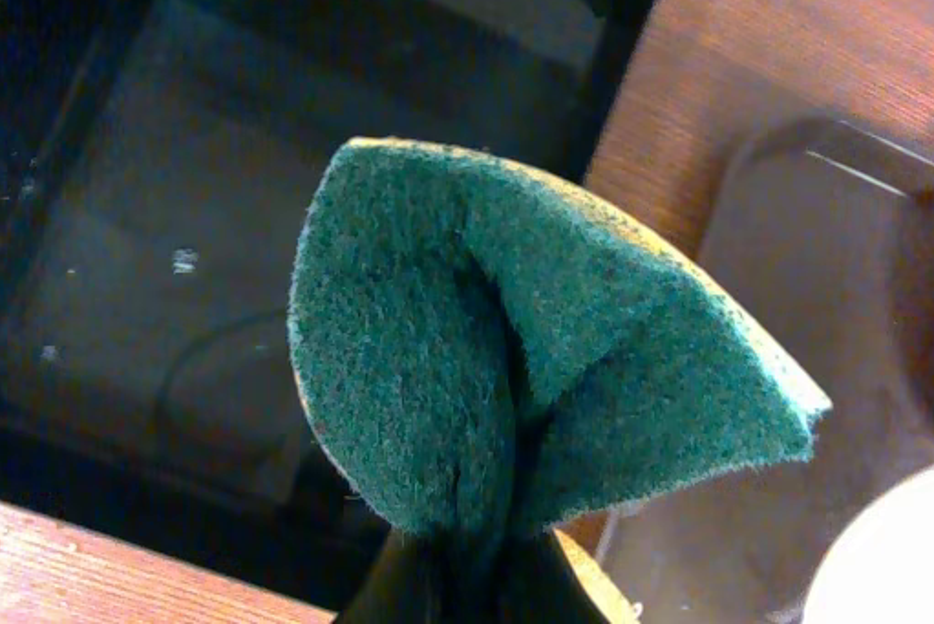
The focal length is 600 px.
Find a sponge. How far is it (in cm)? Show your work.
Location: (541, 377)
Edge pixels: (392, 522), (639, 225)
Apparent span = √((639 − 392)² + (522 − 225)²) = 386 px
True span ≈ 4.9 cm
Distance from the camera = focal length × true span / apparent span = 600 × 4.9 / 386 = 7.6 cm
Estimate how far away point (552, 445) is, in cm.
7.7
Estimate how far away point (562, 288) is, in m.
0.07
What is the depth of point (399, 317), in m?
0.08
